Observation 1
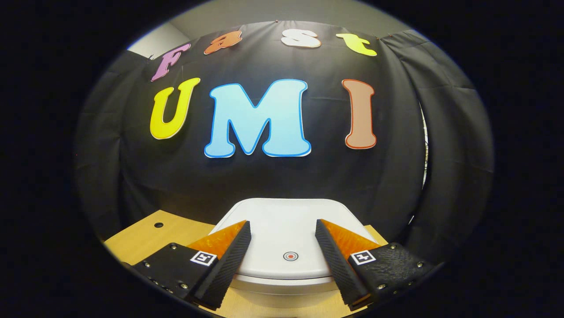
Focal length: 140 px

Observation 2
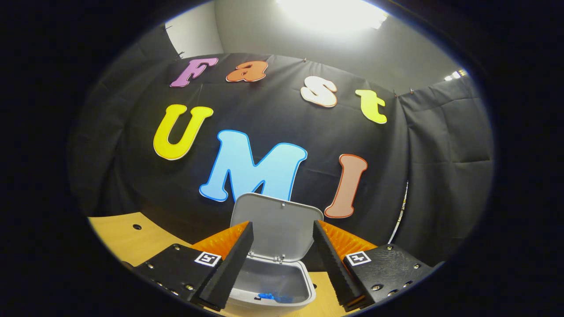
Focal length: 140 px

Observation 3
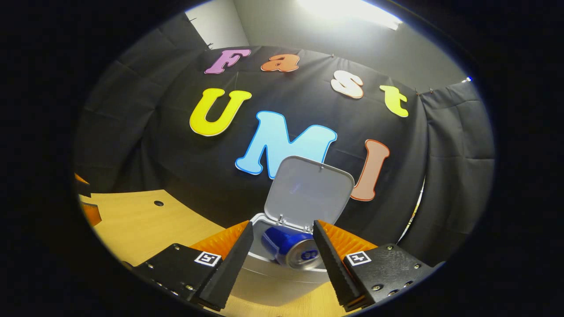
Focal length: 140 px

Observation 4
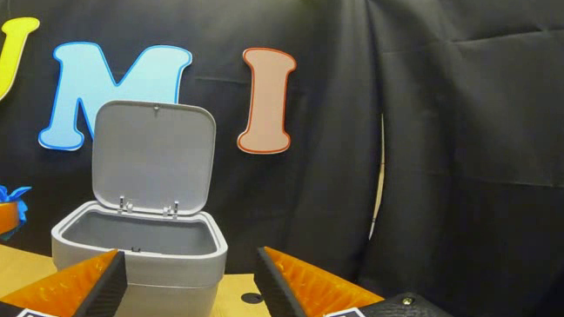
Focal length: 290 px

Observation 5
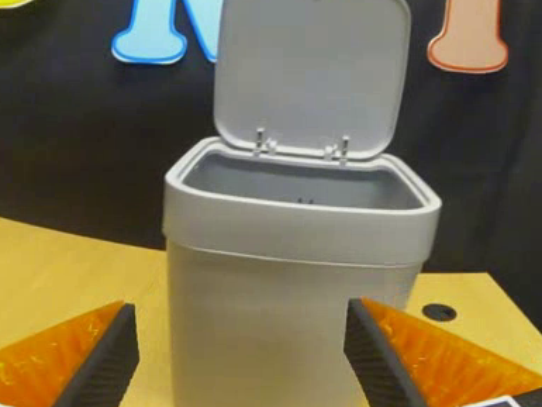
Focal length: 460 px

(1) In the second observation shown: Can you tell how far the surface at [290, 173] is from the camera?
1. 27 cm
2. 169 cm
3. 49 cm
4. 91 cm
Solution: 3.
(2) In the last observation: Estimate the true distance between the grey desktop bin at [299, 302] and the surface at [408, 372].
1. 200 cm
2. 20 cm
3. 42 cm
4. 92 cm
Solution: 2.
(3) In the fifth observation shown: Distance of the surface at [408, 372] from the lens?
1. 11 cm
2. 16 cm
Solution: 1.
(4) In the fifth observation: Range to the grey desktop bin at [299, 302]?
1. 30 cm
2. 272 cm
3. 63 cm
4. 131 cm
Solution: 1.
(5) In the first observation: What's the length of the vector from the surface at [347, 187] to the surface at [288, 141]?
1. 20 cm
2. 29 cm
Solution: 2.
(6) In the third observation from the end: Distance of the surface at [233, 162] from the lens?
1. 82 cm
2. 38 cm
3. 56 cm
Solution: 3.
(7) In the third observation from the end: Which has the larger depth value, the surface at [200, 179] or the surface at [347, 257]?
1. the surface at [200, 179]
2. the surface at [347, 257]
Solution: 1.
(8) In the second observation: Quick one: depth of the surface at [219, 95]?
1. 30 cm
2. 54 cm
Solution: 2.
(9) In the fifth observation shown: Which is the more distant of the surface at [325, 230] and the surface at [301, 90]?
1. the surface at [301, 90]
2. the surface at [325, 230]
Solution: 1.
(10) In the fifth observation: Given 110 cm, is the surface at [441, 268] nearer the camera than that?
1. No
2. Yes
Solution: 2.
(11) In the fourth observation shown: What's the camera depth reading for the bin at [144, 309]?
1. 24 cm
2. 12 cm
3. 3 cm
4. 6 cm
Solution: 1.
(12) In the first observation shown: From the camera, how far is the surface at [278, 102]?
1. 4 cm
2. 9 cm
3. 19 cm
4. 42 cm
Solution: 4.
